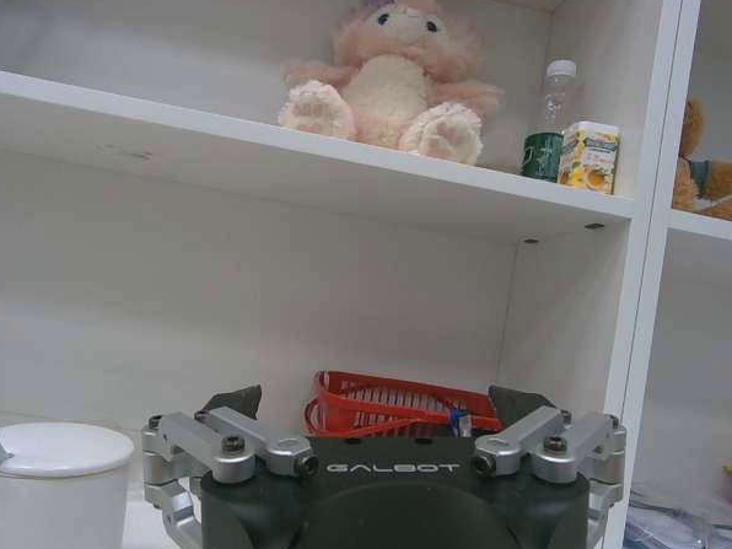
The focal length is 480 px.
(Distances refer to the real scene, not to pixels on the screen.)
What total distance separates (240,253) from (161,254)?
99 mm

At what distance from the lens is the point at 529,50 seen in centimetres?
68.3

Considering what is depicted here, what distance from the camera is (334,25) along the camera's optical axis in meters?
0.65

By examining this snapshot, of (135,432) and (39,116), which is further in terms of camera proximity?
(135,432)

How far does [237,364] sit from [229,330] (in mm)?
44

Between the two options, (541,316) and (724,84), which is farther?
(724,84)

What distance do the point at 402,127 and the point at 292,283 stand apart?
0.24 metres

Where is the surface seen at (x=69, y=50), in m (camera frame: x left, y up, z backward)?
(0.380, 0.287, -0.603)

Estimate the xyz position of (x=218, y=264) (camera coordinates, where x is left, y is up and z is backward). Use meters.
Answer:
(0.190, 0.013, -0.611)

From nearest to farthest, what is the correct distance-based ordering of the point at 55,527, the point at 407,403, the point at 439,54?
the point at 55,527 < the point at 439,54 < the point at 407,403

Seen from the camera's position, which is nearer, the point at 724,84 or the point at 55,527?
the point at 55,527

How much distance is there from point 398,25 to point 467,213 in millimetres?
226

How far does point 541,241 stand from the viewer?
603 millimetres

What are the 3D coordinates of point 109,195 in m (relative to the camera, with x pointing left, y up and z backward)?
(0.324, 0.100, -0.597)

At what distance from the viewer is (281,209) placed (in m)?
0.62

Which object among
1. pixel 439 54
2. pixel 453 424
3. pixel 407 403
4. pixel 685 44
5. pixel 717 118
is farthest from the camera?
pixel 717 118

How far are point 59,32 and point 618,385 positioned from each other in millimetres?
761

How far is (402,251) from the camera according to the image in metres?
0.64

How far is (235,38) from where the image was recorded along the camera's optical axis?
0.63 metres

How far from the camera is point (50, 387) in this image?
57.8 cm

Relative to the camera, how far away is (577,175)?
1.539ft

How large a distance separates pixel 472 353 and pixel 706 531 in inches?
11.90

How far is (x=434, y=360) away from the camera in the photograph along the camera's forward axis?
644 mm
